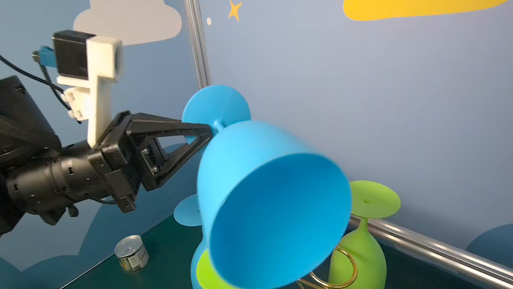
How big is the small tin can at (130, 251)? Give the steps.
Physical size ≈ 9.7 cm
Edges: (123, 238), (141, 269)
Size in pixels = √((141 - 123)² + (269 - 238)²) = 36 px
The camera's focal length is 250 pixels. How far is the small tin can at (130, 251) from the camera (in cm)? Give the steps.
Depth = focal length · physical size / size in pixels = 250 · 9.7 / 36 = 67.4 cm
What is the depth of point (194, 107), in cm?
26.2
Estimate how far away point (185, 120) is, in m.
0.263
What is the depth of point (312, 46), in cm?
58.8
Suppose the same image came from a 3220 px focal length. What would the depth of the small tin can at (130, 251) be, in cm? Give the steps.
Depth = focal length · physical size / size in pixels = 3220 · 9.7 / 36 = 867.6 cm
